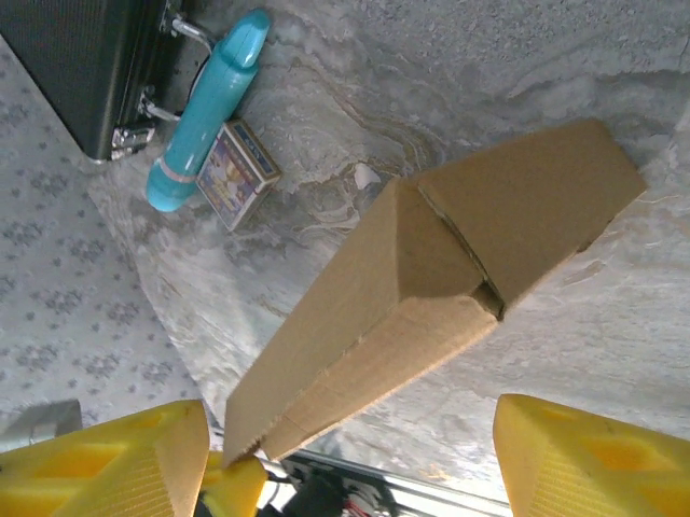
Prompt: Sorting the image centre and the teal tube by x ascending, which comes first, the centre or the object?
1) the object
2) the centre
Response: 1

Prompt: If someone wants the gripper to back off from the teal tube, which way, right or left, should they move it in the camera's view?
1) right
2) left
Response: 1

